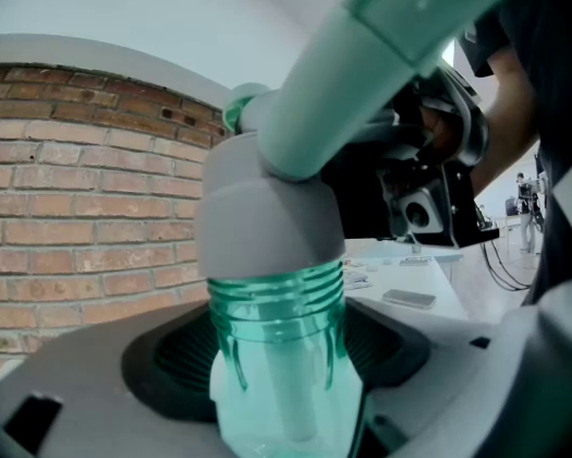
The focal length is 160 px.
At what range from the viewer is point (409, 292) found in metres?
0.44

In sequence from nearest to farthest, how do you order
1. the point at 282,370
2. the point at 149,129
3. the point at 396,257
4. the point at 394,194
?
the point at 282,370
the point at 394,194
the point at 149,129
the point at 396,257

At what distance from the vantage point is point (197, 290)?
41.5cm

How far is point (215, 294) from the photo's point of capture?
6.8 centimetres

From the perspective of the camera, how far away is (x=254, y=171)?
0.06 metres

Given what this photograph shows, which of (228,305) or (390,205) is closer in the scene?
(228,305)

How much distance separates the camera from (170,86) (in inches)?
12.39

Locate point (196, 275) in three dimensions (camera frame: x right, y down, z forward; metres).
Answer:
(-0.249, 0.132, 0.420)

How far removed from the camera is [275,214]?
61 millimetres

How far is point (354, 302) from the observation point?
78 millimetres

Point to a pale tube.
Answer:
[291, 409]

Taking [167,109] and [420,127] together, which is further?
[167,109]

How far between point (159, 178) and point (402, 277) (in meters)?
0.93

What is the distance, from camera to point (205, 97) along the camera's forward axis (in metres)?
0.39

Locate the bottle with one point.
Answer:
[281, 376]

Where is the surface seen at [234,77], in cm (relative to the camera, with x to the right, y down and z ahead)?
(-16.3, -47.8, 39.1)

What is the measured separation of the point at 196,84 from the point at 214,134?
17.7cm

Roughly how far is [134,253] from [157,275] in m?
0.08

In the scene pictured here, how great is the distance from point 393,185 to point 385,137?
0.05m
